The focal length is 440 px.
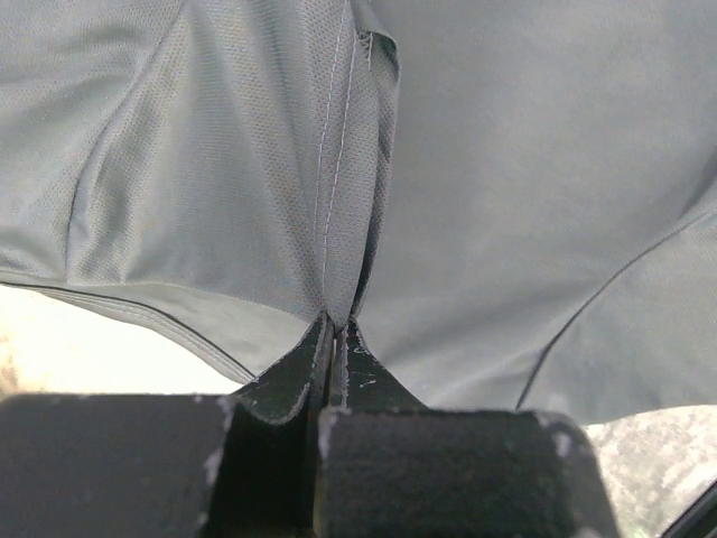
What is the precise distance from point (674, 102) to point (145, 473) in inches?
9.73

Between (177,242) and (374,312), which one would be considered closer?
(177,242)

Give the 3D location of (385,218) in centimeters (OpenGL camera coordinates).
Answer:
(1.4, 2.6, -21.0)

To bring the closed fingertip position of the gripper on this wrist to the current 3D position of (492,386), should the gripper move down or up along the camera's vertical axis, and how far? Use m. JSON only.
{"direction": "down", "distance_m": 0.047}

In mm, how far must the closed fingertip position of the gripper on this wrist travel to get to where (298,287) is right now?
54

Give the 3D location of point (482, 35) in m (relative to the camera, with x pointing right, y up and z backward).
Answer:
(0.053, 0.099, -0.183)

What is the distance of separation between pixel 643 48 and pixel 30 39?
10.00 inches

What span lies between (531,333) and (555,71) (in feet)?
0.43

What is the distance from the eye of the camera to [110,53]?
17.4 cm

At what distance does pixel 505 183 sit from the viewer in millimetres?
206

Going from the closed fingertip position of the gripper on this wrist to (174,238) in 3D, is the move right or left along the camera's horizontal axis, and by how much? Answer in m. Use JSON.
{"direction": "left", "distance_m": 0.076}

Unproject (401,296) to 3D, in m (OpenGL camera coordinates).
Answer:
(0.023, -0.013, -0.225)

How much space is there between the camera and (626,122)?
7.82 inches

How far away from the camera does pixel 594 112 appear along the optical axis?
0.20 meters

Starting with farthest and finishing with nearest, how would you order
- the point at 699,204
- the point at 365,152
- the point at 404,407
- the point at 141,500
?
the point at 699,204, the point at 365,152, the point at 404,407, the point at 141,500

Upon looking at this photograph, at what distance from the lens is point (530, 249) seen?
0.22 meters

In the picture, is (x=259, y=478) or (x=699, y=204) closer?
(x=259, y=478)

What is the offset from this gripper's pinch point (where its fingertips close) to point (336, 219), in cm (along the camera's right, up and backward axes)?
(-0.1, 3.5, 0.8)

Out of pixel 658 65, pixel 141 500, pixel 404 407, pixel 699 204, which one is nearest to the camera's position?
pixel 141 500

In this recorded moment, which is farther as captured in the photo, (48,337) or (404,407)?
(48,337)

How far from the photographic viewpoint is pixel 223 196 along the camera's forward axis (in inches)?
7.55

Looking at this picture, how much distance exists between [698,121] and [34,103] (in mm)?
293

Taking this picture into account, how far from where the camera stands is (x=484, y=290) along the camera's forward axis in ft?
0.74

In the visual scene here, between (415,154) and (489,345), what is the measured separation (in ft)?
0.37

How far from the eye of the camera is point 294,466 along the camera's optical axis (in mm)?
52

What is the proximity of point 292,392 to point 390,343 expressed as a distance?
15.8cm

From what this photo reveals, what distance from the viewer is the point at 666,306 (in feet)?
0.77
